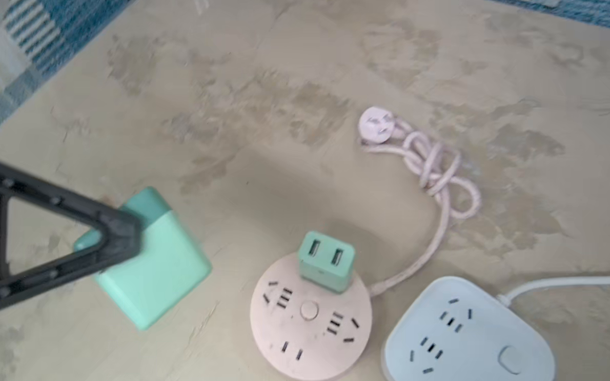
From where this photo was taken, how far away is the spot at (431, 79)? 0.439 metres
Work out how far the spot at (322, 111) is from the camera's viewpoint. 0.425 metres
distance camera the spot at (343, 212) 0.358 metres
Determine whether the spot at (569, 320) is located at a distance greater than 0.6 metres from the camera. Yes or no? no
